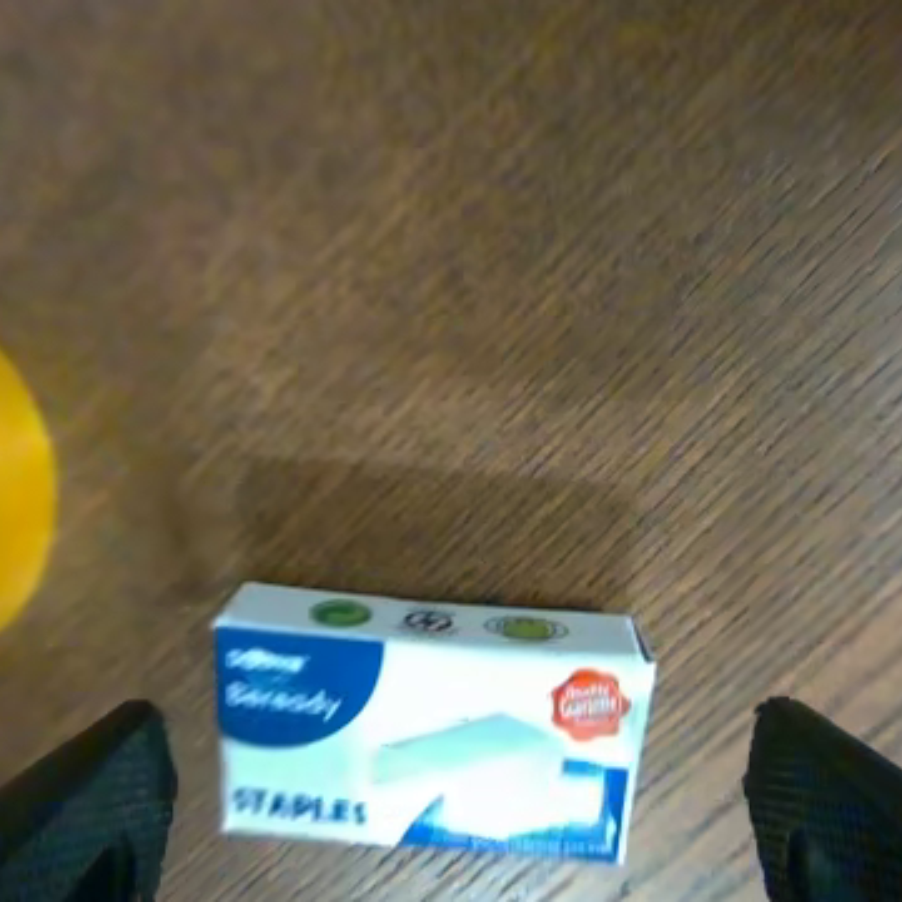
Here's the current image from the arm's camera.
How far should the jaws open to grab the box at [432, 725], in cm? Best guess: 3.0 cm.
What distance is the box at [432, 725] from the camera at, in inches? About 3.8 in from the camera.
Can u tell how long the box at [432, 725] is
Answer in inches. 2.0 in.
